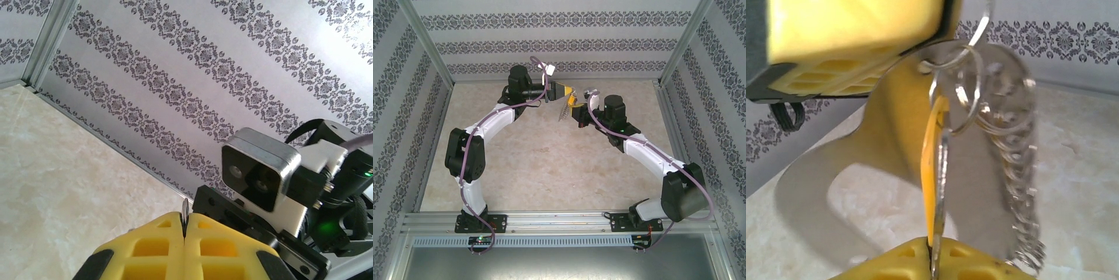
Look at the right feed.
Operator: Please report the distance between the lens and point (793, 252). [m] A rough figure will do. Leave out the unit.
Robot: 0.47
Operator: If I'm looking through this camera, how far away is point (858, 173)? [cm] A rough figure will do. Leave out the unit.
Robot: 55
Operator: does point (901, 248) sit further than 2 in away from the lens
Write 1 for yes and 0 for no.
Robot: 1
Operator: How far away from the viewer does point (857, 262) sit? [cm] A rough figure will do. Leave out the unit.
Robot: 40
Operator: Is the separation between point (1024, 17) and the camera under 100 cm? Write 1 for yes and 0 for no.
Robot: 1
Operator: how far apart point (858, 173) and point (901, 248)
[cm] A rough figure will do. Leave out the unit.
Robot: 49
